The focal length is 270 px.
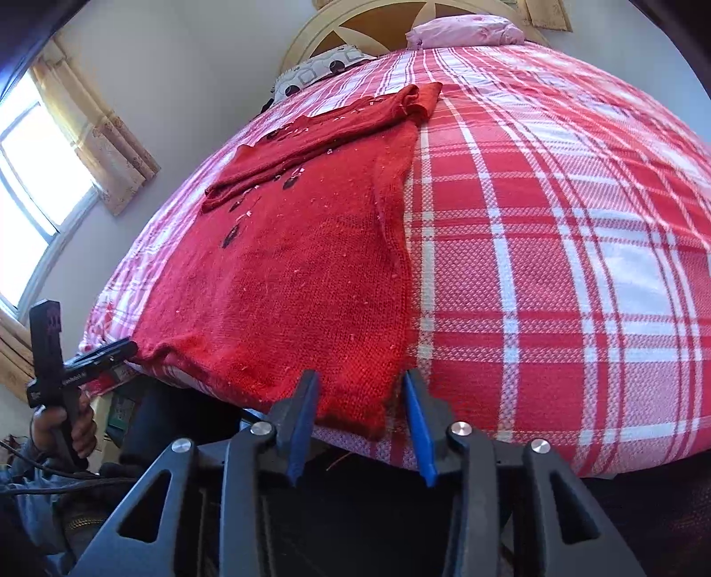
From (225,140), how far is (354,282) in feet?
7.458

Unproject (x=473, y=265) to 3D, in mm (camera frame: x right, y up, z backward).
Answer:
(60, 21, -133)

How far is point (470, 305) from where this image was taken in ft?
0.411

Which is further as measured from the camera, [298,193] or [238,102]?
[238,102]

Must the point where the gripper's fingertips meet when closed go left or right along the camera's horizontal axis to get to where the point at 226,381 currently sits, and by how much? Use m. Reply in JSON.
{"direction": "left", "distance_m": 0.080}

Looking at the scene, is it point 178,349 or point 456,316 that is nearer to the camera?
point 456,316

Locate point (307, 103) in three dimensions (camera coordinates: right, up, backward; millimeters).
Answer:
(-173, 695, -732)

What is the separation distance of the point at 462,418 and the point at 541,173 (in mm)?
164

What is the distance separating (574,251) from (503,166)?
0.087 m

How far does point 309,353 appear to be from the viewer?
0.137m

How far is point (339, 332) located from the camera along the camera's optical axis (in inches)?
5.40

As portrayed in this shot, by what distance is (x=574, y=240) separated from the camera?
0.365 ft

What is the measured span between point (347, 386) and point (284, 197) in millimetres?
214

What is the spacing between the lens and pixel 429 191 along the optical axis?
172 millimetres

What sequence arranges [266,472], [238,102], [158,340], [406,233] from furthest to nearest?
[238,102], [158,340], [406,233], [266,472]

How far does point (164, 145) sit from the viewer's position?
1234 mm

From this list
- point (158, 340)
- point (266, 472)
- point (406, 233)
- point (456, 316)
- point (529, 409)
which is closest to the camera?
point (266, 472)

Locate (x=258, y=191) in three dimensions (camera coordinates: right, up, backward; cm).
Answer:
(-12.9, 15.1, -31.8)

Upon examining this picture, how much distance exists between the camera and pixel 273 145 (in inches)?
16.60

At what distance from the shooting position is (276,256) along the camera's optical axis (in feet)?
0.643

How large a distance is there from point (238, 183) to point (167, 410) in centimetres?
34.9

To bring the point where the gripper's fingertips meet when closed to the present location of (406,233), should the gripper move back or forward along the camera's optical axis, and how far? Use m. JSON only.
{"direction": "forward", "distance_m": 0.031}

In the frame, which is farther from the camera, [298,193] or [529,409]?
[298,193]

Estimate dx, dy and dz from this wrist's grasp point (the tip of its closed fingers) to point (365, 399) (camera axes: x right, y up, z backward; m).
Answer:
(0.002, -0.003, 0.019)

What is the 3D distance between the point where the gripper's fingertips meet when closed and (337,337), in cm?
2.4

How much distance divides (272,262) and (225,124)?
228.5cm

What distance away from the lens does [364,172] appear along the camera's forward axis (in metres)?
0.210
